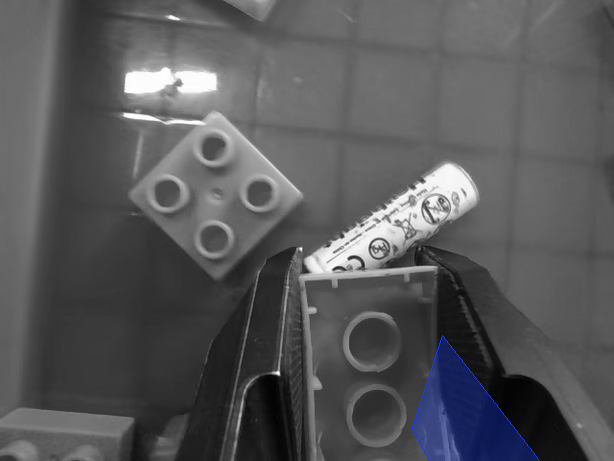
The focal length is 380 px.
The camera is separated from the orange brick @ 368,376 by 83 mm.
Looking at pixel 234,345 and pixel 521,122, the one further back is pixel 521,122.
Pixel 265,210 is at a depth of 98 mm.
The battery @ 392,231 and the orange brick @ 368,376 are 39 mm apart.
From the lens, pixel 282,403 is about 60 mm away.
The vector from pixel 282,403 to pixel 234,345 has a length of 12 mm.
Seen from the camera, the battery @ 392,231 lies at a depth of 103 mm.
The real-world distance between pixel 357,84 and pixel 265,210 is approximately 52 mm.
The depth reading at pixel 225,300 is 110 mm.
